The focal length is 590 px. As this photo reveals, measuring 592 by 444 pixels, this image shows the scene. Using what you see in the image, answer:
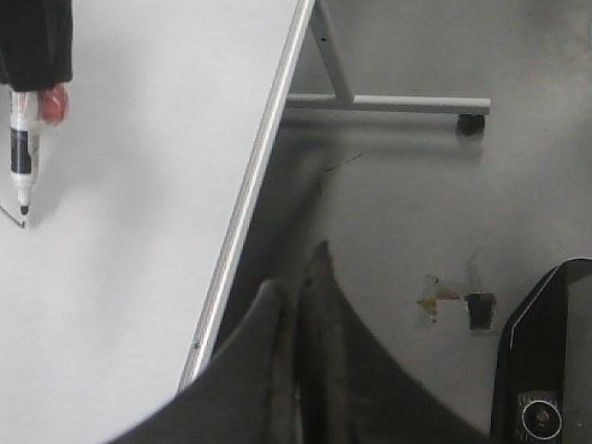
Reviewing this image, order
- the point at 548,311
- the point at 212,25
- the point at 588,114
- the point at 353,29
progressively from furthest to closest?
the point at 353,29, the point at 588,114, the point at 548,311, the point at 212,25

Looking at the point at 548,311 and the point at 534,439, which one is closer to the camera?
the point at 534,439

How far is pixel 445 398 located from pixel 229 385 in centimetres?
103.3

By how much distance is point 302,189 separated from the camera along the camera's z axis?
131.3cm

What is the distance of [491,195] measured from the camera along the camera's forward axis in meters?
1.177

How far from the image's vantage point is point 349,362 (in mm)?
88

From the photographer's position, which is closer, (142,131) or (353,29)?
(142,131)

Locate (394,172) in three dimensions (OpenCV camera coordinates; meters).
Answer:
(0.211, -0.106, 1.261)

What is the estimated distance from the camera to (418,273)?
3.780 ft

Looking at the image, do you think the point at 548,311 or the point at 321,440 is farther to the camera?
the point at 548,311

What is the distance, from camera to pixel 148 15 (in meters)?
0.434

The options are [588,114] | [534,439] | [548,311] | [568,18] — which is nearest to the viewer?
[534,439]

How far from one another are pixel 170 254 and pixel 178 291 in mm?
27

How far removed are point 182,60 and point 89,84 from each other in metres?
0.076

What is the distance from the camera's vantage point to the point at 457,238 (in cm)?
115.9

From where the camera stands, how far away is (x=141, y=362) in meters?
0.405

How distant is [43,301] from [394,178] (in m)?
0.967

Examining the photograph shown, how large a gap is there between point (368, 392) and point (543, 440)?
2.733 ft

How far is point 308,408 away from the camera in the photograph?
0.323ft

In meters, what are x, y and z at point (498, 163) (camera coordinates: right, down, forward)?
(0.415, -0.121, 1.201)

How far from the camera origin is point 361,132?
1.329 m

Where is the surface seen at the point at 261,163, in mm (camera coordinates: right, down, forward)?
(-28, -48, 474)

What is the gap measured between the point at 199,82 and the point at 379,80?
0.986m
